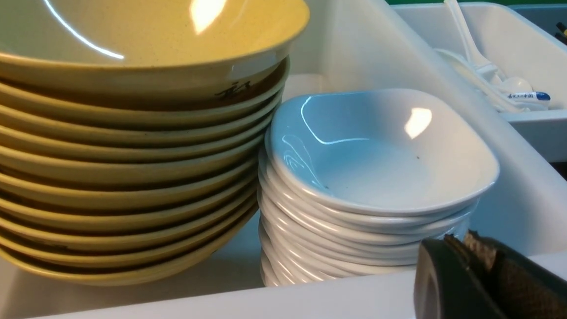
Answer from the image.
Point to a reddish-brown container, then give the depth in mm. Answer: Can't see any reddish-brown container
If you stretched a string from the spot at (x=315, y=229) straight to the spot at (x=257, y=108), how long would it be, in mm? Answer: 95
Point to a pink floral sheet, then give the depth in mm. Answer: Not in frame
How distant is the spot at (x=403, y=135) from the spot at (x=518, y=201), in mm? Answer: 91
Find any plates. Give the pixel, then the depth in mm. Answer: (x=380, y=153), 331 millimeters
